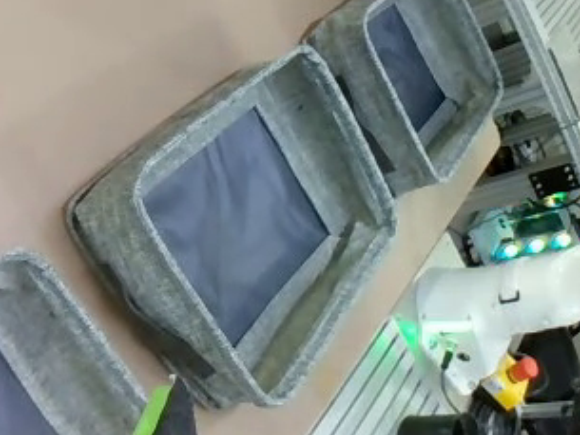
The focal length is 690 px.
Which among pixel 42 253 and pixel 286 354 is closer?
pixel 42 253

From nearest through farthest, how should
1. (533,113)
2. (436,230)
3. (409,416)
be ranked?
1. (436,230)
2. (409,416)
3. (533,113)

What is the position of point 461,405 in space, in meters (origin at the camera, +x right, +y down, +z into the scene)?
(0.277, 0.309, 1.075)

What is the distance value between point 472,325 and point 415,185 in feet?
1.061

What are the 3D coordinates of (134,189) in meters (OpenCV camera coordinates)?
(-0.106, -0.019, 0.460)

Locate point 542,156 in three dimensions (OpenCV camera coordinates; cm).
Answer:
(82.3, -20.0, 213.9)

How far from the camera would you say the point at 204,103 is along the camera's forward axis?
23.54 inches

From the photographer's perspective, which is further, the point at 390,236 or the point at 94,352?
the point at 390,236

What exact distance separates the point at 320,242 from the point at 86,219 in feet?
0.934

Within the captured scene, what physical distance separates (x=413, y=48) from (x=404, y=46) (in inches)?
0.90

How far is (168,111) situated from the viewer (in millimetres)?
612

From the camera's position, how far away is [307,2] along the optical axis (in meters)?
0.791

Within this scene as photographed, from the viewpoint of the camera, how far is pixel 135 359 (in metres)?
0.538

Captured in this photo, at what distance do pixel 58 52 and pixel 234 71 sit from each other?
0.659 ft

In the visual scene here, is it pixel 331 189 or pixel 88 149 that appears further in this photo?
pixel 331 189

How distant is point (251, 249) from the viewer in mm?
645

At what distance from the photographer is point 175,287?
0.479 meters

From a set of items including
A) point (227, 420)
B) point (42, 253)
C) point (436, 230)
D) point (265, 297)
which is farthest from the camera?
point (436, 230)

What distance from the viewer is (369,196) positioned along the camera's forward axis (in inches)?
27.99

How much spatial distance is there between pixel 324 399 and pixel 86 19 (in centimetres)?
43.0

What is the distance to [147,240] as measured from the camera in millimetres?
466

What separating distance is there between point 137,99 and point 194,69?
8.0 cm

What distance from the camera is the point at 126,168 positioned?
1.629ft
